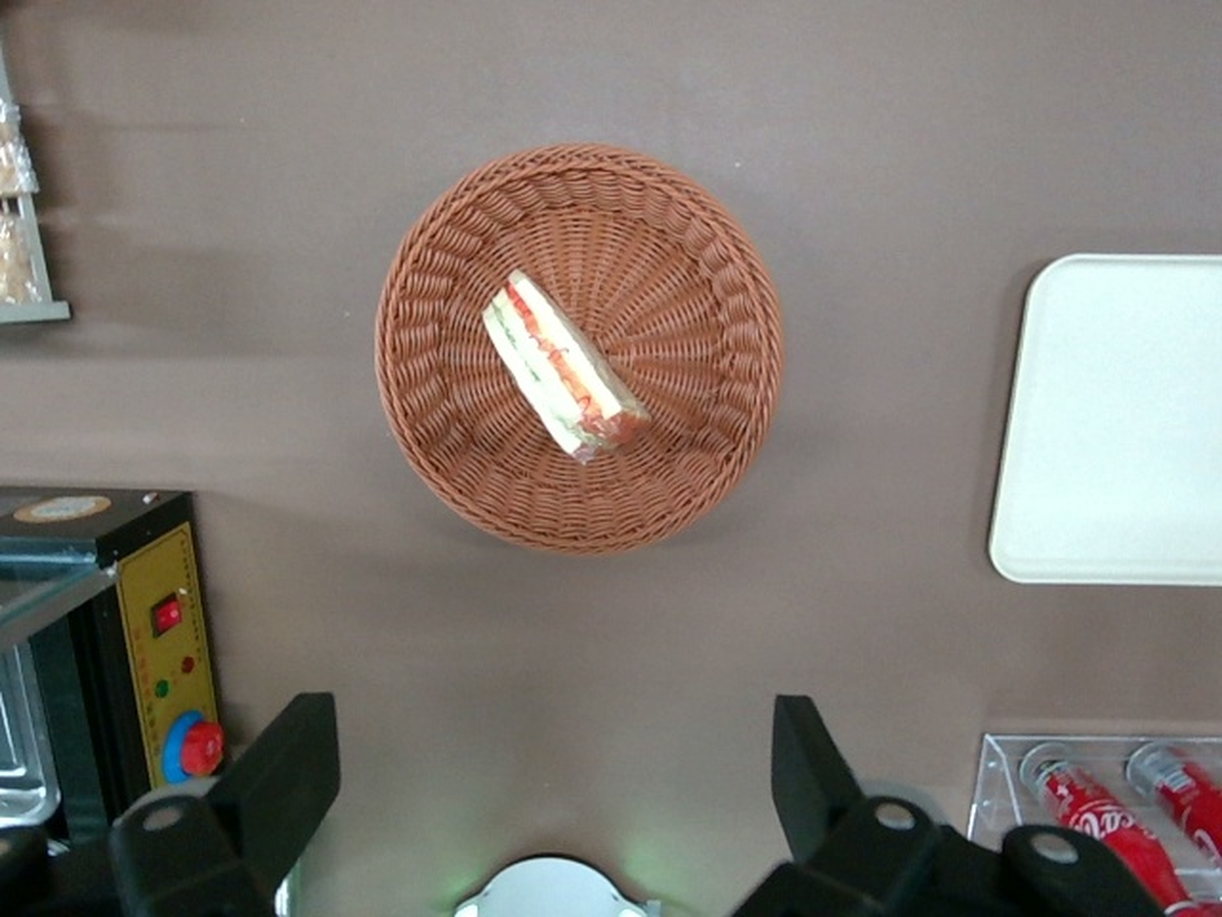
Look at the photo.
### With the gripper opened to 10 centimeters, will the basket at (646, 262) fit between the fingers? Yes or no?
no

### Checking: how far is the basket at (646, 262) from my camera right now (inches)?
~21.9 inches

